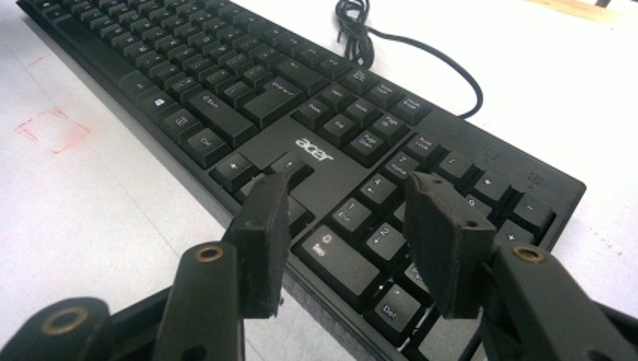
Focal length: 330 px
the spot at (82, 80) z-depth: 24 centimeters
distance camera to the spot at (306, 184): 16 centimeters
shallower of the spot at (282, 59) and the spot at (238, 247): The spot at (238, 247)
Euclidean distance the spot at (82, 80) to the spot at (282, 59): 15 centimeters
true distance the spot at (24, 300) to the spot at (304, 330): 12 centimeters
